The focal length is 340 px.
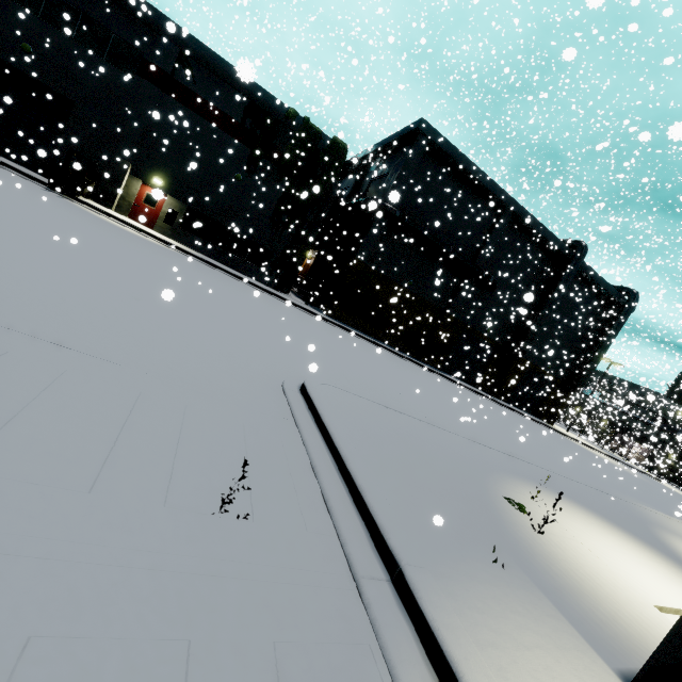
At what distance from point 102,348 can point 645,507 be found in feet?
68.3

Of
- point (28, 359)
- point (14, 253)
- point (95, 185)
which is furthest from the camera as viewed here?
point (95, 185)

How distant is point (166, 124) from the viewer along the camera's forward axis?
66.3 feet

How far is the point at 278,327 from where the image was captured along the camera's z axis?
13398mm

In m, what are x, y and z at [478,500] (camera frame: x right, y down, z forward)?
(2.43, 2.81, 6.02)

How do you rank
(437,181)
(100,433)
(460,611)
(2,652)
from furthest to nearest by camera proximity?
(437,181) > (100,433) > (460,611) > (2,652)

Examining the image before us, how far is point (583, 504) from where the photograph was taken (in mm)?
9742

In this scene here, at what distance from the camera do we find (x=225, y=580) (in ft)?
8.54

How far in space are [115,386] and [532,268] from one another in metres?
35.8

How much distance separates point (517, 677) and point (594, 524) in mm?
7521

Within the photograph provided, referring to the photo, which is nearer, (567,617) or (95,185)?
(567,617)

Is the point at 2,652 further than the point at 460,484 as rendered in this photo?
No

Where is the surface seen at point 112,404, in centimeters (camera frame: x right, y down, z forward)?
(-260, 72, 388)

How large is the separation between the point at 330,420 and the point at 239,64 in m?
4.87

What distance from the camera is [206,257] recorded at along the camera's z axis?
22.4 m

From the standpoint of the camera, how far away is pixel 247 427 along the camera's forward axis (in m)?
4.90

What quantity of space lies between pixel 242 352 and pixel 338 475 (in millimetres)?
4399

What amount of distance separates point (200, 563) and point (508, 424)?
73.4 ft

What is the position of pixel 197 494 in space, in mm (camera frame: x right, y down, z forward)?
(-1377, 1479, 3275)

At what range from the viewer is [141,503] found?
287 centimetres

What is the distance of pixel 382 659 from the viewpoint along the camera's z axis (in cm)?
262

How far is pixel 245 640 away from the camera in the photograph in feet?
7.45

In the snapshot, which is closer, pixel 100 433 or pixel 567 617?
pixel 100 433
